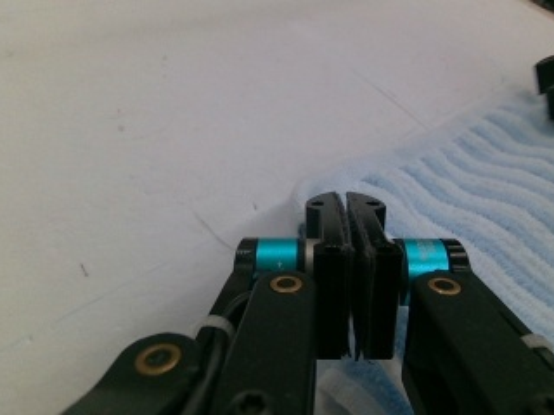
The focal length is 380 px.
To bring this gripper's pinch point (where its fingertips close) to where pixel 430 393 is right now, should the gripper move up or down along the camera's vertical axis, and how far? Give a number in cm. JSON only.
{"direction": "down", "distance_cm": 2.9}

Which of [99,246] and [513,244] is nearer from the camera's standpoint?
[99,246]

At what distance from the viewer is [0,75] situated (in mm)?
179

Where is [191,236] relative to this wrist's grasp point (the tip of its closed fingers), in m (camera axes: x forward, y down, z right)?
(0.031, 0.004, -0.050)

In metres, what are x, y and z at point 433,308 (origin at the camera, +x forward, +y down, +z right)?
(0.064, 0.018, 0.028)

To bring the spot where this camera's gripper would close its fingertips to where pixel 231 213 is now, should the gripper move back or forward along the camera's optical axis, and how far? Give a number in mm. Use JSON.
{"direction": "forward", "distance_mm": 41}

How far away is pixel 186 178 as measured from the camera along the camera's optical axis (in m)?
0.160

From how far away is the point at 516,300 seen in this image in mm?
141

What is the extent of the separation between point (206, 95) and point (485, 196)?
154 mm

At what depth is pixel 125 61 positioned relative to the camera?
8.06 inches

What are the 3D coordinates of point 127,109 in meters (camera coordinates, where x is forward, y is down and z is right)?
(0.180, -0.046, -0.070)

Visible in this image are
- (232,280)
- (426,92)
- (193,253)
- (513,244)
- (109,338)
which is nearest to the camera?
(232,280)

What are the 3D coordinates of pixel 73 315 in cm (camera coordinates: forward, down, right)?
(11.7, 3.3, -6.1)

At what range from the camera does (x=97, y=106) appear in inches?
7.01

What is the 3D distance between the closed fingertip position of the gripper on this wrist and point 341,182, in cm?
6.7

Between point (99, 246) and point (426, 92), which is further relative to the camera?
point (426, 92)

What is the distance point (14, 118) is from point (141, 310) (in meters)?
0.106

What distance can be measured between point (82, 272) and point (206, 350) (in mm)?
82

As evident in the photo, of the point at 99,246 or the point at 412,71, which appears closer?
the point at 99,246

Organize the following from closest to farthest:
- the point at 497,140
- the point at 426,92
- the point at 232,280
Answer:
the point at 232,280, the point at 497,140, the point at 426,92

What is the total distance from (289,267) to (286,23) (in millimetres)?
247

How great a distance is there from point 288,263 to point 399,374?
4.4cm

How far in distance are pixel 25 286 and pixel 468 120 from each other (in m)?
0.250

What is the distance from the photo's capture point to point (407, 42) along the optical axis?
30.5 centimetres

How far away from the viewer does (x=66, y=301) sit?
0.120 meters

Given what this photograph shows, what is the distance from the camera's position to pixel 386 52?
283mm

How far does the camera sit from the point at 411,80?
0.260 meters
